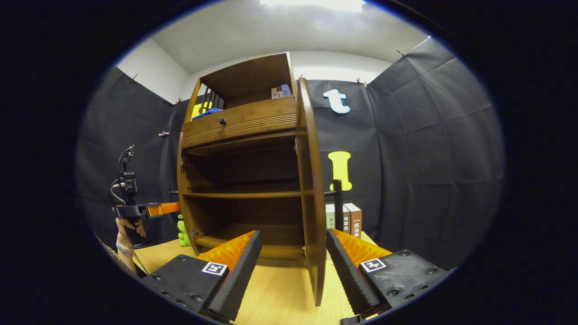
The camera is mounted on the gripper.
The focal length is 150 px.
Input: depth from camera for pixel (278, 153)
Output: ~78.9 centimeters
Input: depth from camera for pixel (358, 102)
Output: ~96.9 centimeters
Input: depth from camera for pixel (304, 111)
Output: ~17.5 centimeters
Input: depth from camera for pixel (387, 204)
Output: ~81.4 centimeters
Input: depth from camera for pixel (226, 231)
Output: ~66.4 centimeters
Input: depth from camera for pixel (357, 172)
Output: ~92.2 centimeters
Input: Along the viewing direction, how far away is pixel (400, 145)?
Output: ~70.6 centimeters
